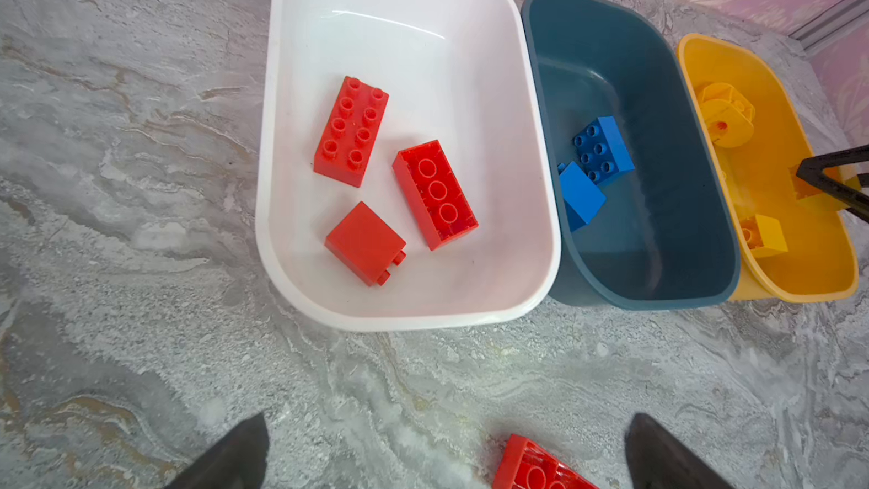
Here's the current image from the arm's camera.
Which way must the yellow tub seen at (813, 274) move to be centred horizontally in the photo, right or left? left
Judging by the picture, is the gripper right of the white tub seen at (390, 11) or left of it? right
Quick one: down or up in the image to get the gripper clear of the white tub seen at (390, 11)? down
Which way does the white tub seen at (390, 11) have to go in the picture to reach the yellow tub seen at (813, 274)? Up or down? down
Moving the gripper 20 centimeters ahead, are its fingertips carried past the white tub seen at (390, 11)? no
